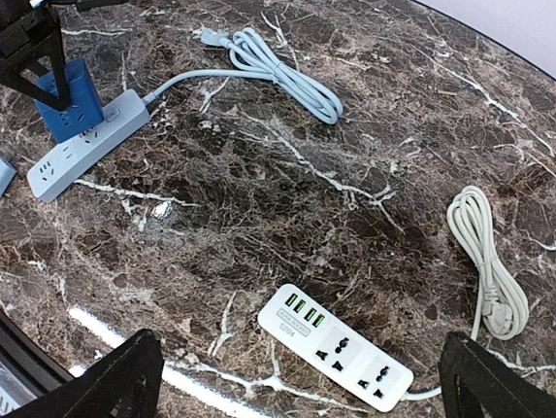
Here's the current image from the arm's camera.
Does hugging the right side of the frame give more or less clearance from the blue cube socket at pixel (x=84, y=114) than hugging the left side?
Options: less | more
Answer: more
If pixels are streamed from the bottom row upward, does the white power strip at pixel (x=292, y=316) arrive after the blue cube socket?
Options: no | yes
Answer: no
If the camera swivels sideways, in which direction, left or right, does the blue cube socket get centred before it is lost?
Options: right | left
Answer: left
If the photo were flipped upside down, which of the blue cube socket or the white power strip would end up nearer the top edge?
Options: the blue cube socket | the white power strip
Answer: the white power strip
